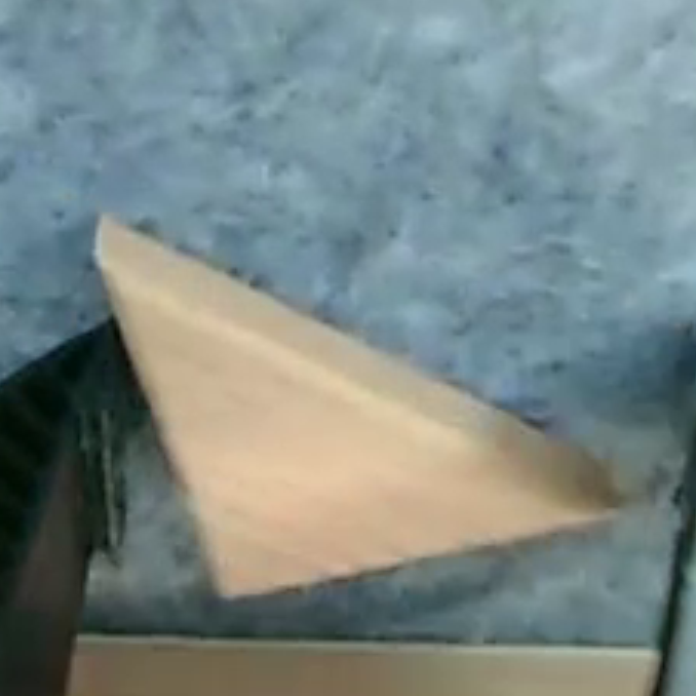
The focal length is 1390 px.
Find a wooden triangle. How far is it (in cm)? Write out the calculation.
Location: (327, 463)
Endpoints: (245, 592), (367, 346)
Size in pixels = √((367 − 245)² + (592 − 346)²) = 275 px
True size ≈ 2.2 cm
Distance = focal length × true size ÷ size in pixels = 1390 × 2.2 ÷ 275 = 11.1 cm
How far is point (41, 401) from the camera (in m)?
0.113
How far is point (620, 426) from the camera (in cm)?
11.9
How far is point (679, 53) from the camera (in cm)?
10.6
